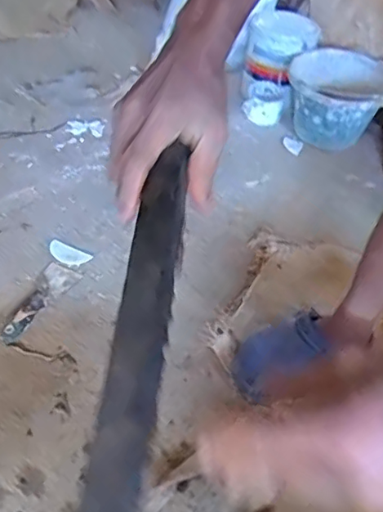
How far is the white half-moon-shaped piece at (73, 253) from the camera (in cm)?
109.8
